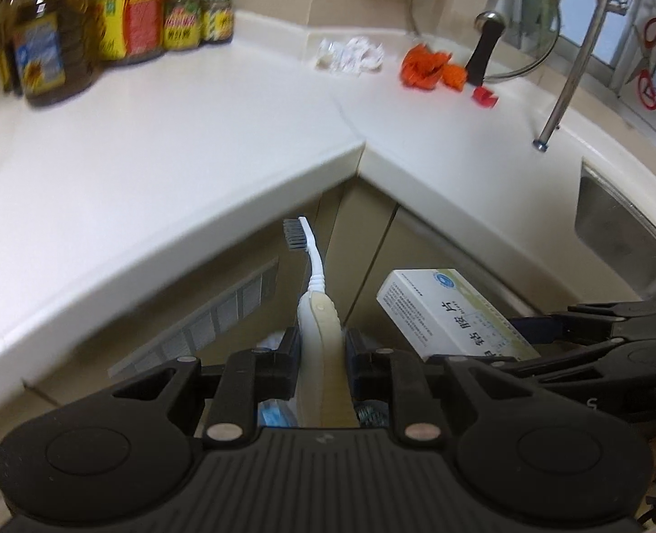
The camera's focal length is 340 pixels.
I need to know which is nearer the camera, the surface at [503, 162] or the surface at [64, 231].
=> The surface at [64, 231].
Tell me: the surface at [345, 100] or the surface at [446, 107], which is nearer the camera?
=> The surface at [345, 100].
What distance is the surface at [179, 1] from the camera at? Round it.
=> Around 37 cm.
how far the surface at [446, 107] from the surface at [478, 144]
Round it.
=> Around 10 cm.
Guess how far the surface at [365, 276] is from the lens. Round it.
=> Around 47 cm.
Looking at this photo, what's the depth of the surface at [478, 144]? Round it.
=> Around 39 cm.
